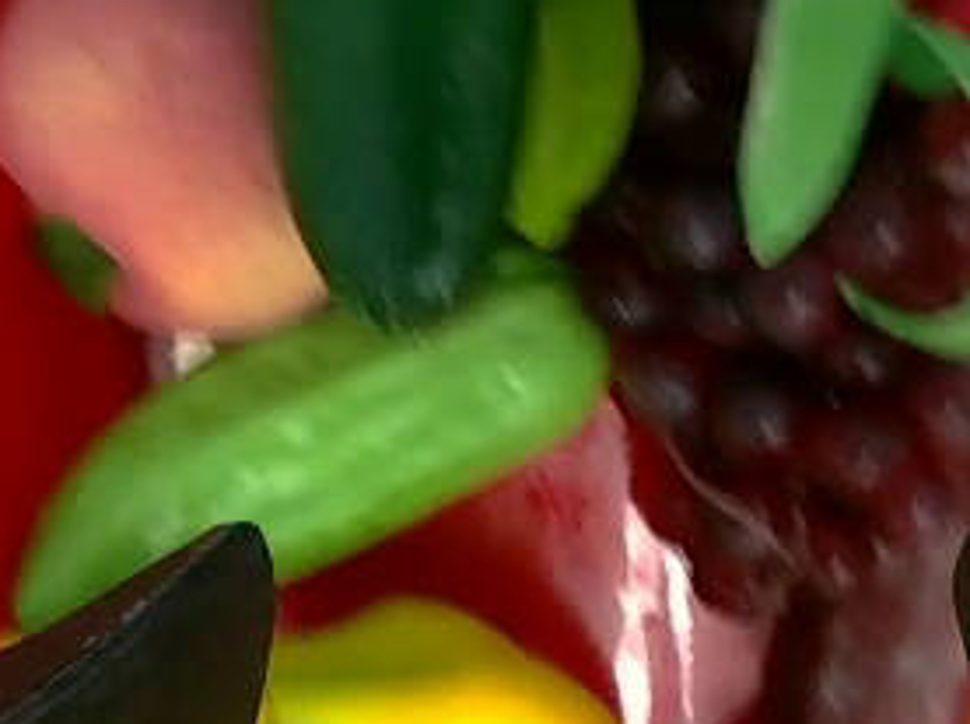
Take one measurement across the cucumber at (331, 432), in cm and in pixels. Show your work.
Real size: about 11.8 cm
Edges: (16, 590), (582, 307)
Apparent size = sqrt((582 - 16)^2 + (590 - 307)^2) = 633 px
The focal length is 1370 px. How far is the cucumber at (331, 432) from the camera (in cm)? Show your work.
Distance from the camera = focal length * real size / apparent size = 1370 * 11.8 / 633 = 25.5 cm
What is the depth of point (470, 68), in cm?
21.1
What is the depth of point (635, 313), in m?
0.270
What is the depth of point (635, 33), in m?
0.262
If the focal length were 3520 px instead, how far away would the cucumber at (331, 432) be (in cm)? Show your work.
Distance from the camera = focal length * real size / apparent size = 3520 * 11.8 / 633 = 65.6 cm
